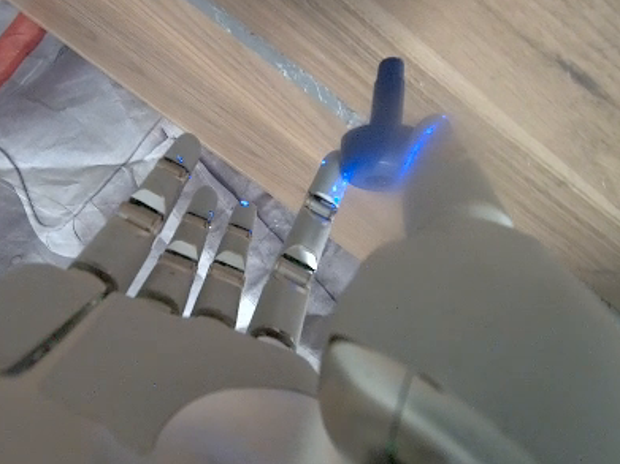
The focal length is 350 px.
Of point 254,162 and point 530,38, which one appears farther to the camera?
point 254,162

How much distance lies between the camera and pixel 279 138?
0.36 metres

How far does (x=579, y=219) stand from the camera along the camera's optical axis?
0.878ft

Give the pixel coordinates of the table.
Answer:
(471,79)

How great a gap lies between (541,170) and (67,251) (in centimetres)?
46.9

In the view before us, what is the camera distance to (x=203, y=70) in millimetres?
316

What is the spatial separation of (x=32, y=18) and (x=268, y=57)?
36.4 centimetres

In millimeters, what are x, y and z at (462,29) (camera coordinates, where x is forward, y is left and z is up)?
(188, -70, 90)

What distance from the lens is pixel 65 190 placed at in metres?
0.41

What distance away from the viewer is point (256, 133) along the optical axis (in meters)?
0.37

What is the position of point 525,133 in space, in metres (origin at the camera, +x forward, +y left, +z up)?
(0.226, -0.116, 0.051)

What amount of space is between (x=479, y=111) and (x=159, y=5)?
0.24 m

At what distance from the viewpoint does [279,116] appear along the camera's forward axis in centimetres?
32.7

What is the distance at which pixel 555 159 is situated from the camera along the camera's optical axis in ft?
0.76

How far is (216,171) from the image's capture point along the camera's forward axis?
489 millimetres

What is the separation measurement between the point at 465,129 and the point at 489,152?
2.3 centimetres

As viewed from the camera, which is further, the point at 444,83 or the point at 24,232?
the point at 24,232

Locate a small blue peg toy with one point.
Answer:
[379, 138]

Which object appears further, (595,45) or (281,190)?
(281,190)
